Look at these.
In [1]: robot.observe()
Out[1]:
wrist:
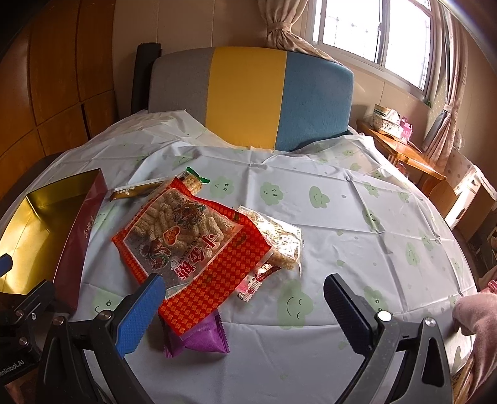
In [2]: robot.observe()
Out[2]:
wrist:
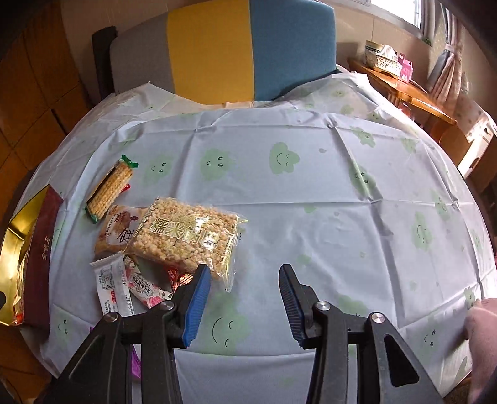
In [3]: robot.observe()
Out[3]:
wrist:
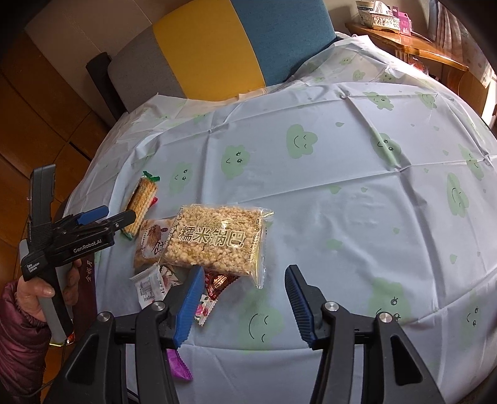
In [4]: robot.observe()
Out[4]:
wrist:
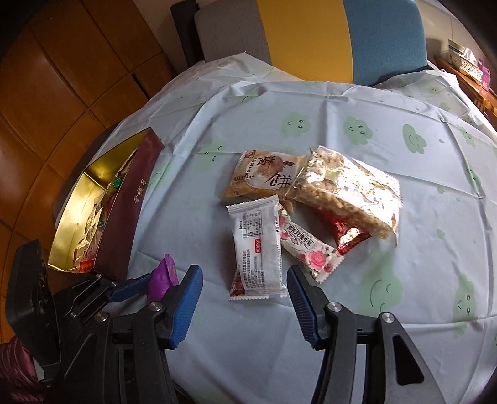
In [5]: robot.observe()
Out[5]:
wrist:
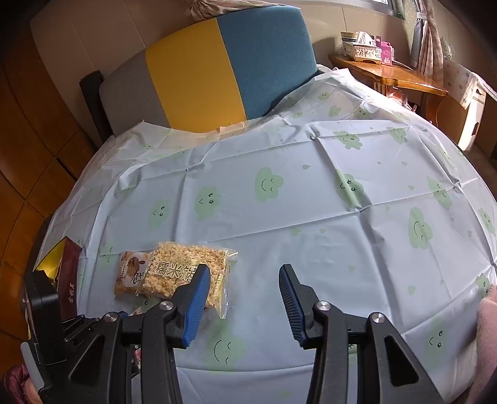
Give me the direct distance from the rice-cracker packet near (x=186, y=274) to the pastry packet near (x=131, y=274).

The distance is about 98 millimeters.

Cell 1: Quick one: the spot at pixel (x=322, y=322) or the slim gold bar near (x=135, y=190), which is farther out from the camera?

The more distant is the slim gold bar near (x=135, y=190).

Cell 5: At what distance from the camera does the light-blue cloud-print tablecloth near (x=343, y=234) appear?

214 millimeters from the camera.

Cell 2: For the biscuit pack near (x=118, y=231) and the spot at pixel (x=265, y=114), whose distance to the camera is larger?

The more distant is the spot at pixel (x=265, y=114).

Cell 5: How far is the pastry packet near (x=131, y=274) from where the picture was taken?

Somewhere near 217 millimeters.

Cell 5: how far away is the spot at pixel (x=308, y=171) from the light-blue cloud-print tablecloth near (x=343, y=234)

The distance is about 118 millimeters.

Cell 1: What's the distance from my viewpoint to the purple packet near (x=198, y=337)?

That's 137 millimeters.

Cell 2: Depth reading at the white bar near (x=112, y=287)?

The depth is 148 millimeters.

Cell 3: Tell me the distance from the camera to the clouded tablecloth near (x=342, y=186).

Estimated at 200 millimeters.

